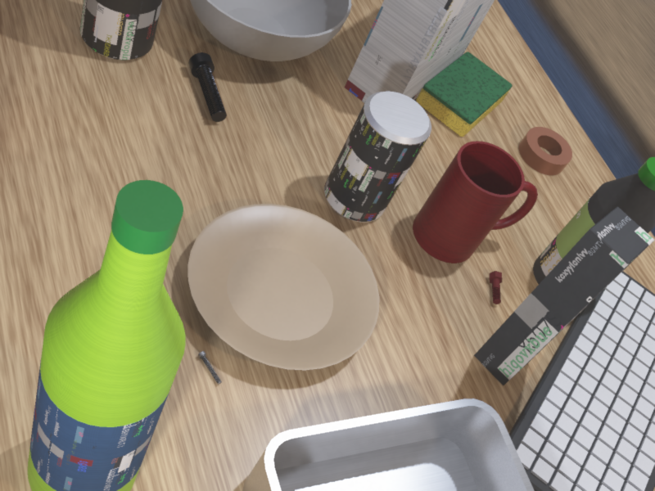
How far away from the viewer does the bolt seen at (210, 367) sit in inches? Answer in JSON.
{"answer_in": 26.5}

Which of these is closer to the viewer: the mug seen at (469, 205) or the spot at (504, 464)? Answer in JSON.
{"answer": "spot at (504, 464)"}

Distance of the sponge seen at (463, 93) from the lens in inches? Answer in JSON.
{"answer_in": 38.0}

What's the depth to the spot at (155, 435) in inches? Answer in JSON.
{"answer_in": 24.8}

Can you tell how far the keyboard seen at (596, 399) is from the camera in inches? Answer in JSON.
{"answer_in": 30.3}

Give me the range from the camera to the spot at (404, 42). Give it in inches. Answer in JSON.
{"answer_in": 34.1}

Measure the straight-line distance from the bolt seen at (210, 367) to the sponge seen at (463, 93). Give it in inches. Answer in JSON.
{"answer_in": 18.6}

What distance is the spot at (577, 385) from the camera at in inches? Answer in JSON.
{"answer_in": 30.5}

